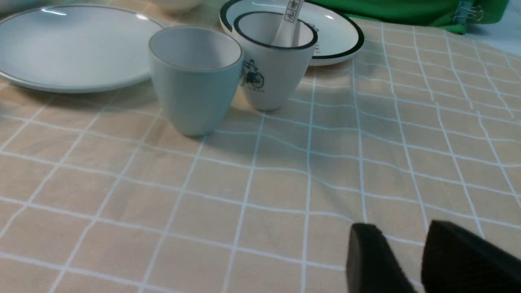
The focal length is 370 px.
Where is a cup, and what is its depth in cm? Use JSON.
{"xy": [195, 77], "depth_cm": 27.2}
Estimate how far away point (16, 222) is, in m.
0.24
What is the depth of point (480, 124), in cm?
42.2
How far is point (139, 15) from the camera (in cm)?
44.4
